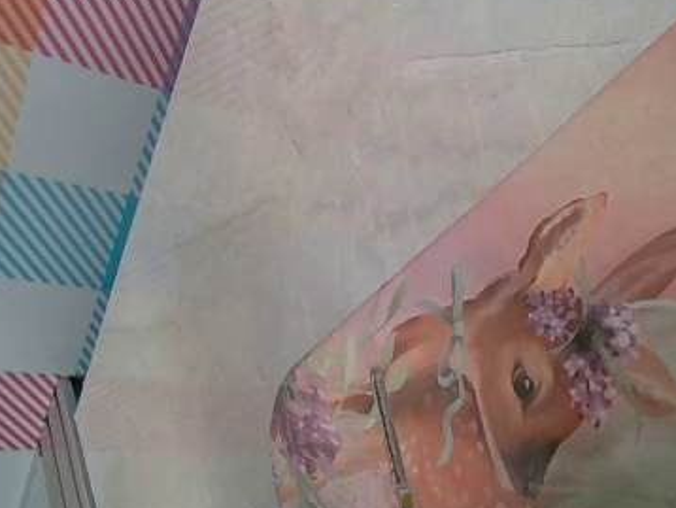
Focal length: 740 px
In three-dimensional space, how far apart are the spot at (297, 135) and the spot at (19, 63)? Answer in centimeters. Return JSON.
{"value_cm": 27.7}
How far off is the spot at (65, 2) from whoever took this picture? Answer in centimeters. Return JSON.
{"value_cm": 52.4}
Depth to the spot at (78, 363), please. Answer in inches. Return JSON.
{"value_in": 26.0}
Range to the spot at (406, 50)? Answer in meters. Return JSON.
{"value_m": 0.284}
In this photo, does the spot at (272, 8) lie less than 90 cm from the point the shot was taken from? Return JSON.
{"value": true}
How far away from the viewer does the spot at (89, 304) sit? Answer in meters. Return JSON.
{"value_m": 0.637}
